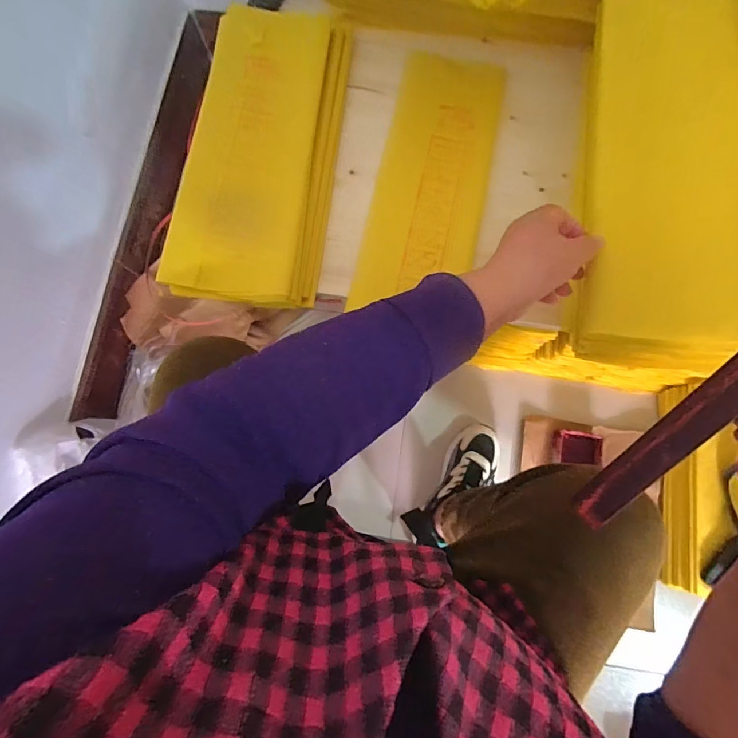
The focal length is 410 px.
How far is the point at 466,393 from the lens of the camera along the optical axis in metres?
0.863

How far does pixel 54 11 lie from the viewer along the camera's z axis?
0.658 meters

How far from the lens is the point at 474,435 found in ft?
2.581

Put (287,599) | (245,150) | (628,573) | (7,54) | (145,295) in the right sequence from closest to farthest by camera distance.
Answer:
(287,599) < (628,573) < (245,150) < (7,54) < (145,295)

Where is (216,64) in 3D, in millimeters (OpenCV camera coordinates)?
(-181, -362, 483)

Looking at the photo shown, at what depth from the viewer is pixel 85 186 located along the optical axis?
73.9 cm

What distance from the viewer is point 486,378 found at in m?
0.870

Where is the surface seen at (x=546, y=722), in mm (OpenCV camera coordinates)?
(79, 156, 181)

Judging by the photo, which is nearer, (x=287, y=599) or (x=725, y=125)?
(x=287, y=599)

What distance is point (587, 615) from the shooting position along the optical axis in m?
0.366

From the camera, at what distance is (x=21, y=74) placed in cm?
61.5

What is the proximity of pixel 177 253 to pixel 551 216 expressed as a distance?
0.367m

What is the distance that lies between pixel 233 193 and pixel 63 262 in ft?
1.504

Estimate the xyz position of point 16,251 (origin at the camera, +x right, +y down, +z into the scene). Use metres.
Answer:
(-0.532, -0.179, 0.623)

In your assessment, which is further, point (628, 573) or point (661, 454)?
point (628, 573)

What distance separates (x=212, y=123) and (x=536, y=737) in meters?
0.581

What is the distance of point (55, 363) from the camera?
0.725m

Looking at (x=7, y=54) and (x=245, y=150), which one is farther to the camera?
(x=7, y=54)

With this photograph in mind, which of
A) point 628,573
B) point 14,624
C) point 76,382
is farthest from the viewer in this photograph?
point 76,382

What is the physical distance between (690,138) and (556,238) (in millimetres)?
212

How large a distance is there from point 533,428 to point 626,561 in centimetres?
45.8

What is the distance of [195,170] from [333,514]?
0.403 m

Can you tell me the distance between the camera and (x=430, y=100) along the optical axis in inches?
19.23
